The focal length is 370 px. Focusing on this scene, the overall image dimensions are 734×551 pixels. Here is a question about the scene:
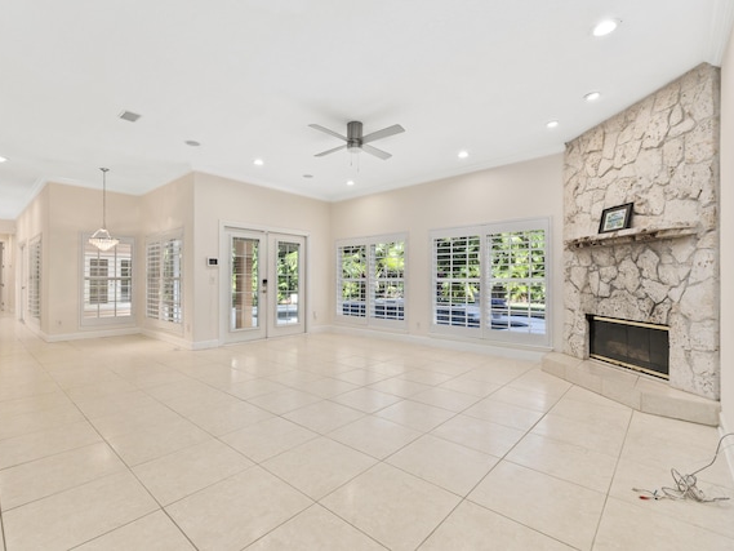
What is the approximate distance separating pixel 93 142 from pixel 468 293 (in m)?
5.77

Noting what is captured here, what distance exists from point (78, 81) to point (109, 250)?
4.67m

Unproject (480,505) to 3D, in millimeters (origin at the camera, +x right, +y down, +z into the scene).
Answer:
(584, 1190, 1919)

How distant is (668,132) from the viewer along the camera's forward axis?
3580 mm

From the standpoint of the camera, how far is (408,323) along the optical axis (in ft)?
21.9

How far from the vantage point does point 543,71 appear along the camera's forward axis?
332 cm

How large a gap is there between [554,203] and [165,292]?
6.58 metres

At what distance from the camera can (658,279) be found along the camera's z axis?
3.67 meters

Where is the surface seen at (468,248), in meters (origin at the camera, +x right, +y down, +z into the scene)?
(1.62, -0.43, 5.91)

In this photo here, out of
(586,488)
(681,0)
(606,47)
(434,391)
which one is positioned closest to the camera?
(586,488)

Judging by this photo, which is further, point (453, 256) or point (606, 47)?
point (453, 256)

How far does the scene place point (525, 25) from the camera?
270 centimetres

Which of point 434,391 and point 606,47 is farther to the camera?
point 434,391

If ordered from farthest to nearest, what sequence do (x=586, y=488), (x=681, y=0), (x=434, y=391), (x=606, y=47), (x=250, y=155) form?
(x=250, y=155) > (x=434, y=391) > (x=606, y=47) > (x=681, y=0) > (x=586, y=488)

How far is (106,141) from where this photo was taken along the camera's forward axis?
15.4 feet

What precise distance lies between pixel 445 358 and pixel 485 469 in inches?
125

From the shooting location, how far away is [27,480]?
2.02m

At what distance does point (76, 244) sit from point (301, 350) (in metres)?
4.78

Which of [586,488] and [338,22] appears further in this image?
[338,22]

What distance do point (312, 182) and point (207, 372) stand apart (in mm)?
3944

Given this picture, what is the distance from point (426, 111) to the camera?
4043 millimetres

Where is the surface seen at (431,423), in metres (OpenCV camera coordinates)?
(0.51, 1.20, 2.97)

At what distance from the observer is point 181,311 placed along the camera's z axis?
20.2ft
